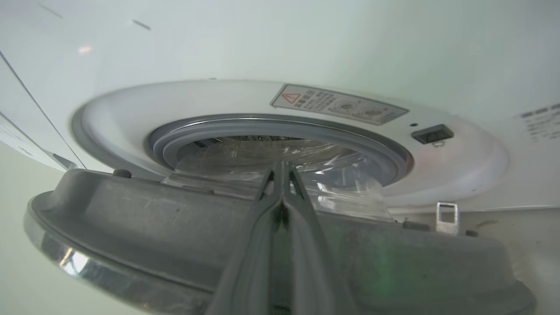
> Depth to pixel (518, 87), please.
9.2 centimetres
